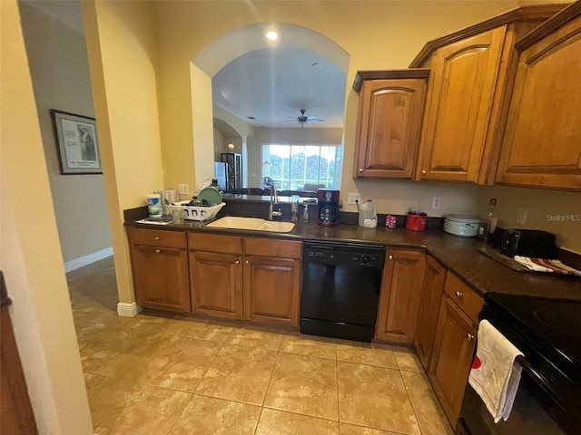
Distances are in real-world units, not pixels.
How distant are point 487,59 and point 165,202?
268 cm

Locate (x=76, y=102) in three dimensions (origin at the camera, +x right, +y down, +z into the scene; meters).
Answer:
(-2.70, -1.45, 3.12)

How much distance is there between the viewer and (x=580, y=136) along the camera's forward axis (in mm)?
1088

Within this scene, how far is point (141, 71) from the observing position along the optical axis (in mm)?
2141

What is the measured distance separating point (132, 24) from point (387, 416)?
11.0 ft

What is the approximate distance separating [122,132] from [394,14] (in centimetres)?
237

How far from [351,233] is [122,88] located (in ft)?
7.15

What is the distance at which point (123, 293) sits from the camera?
7.38 feet

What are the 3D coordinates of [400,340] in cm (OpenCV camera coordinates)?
(85, 95, 191)

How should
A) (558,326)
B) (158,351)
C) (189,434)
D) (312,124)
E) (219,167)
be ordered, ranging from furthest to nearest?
(312,124), (219,167), (158,351), (189,434), (558,326)

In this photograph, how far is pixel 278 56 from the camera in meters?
3.12

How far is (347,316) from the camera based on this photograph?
1.95 metres

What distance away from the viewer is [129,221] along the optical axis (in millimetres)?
2109

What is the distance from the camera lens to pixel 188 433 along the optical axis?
1.30 metres

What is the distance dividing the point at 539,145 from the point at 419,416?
5.33 ft

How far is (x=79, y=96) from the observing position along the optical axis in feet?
10.3

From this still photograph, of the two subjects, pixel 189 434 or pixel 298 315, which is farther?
pixel 298 315

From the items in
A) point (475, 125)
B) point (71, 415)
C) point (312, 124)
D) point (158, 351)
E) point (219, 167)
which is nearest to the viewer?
point (71, 415)

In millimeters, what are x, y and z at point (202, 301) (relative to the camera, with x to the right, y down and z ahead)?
(-762, 731, 2146)

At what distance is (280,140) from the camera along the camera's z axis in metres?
8.65

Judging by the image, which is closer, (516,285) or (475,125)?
(516,285)

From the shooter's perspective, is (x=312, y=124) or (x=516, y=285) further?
(x=312, y=124)

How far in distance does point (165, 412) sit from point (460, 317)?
1.70 m
